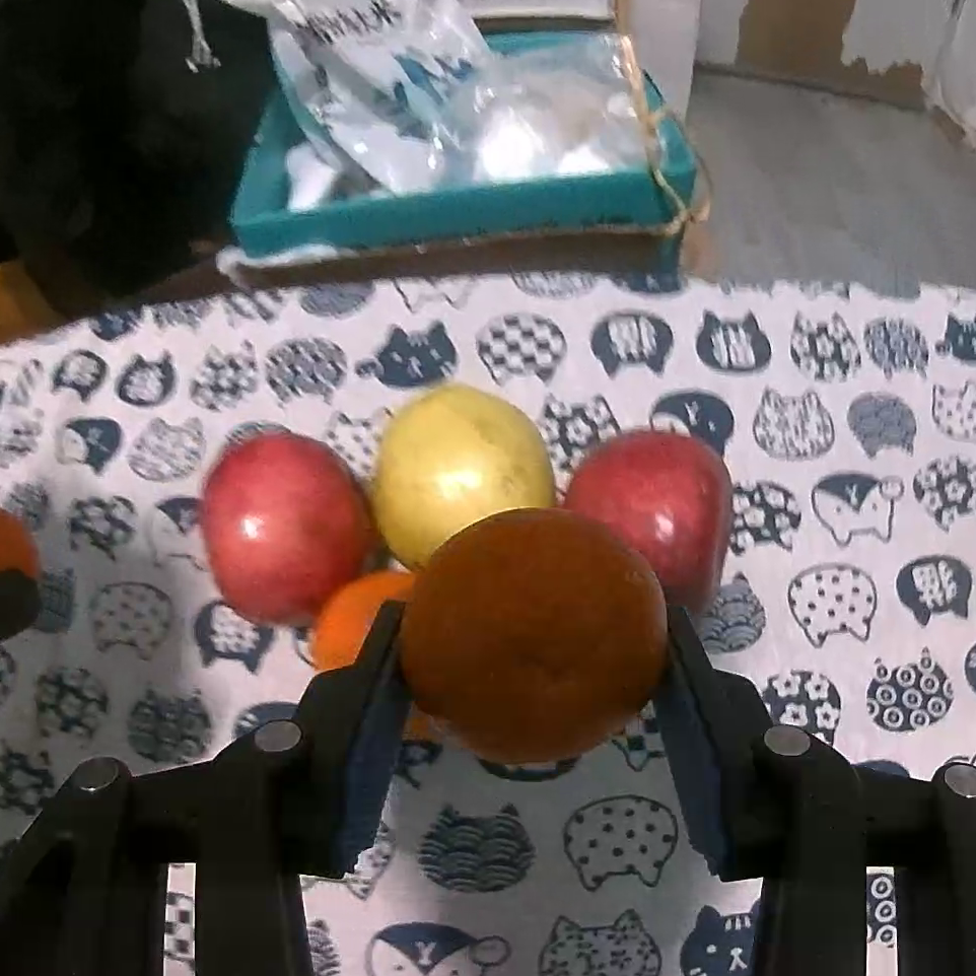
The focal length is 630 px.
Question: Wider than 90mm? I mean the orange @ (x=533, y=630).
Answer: no

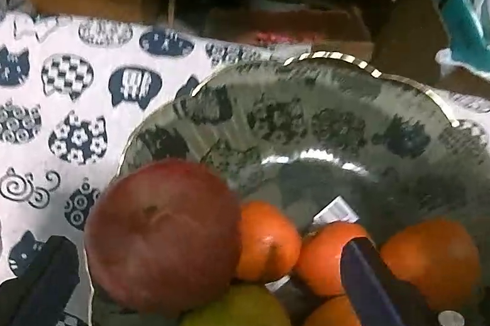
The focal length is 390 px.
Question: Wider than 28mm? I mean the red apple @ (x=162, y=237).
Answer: yes

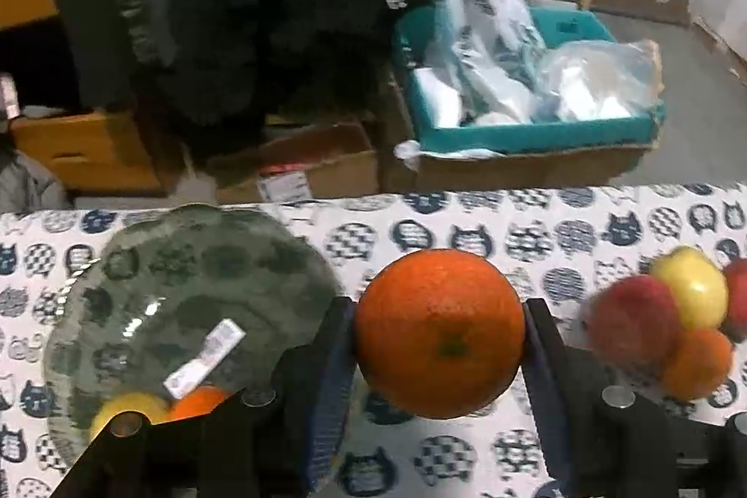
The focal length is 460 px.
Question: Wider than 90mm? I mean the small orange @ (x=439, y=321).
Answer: no

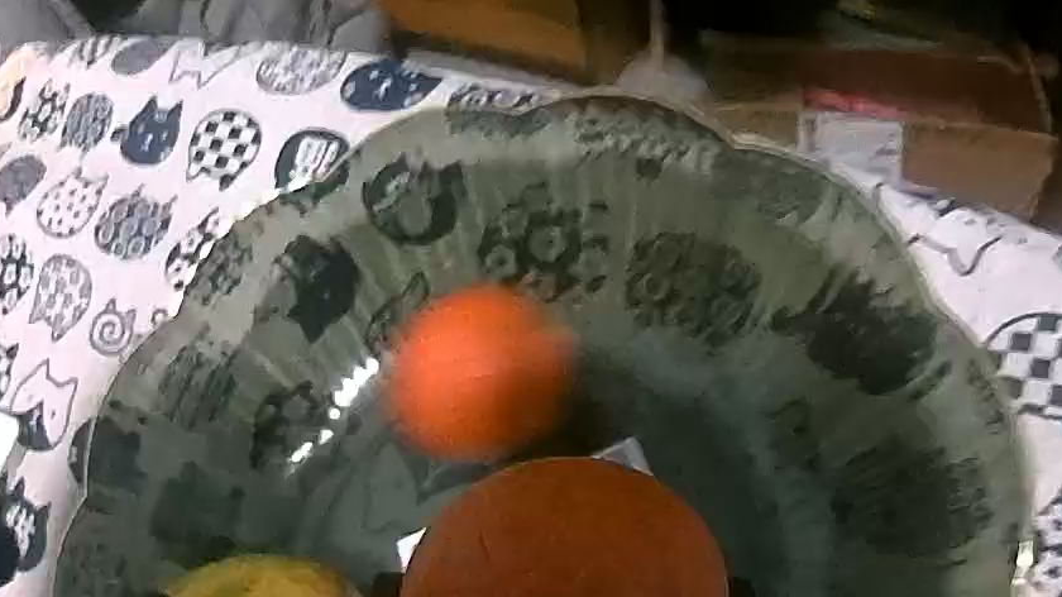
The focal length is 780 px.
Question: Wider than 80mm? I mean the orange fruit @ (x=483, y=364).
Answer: no

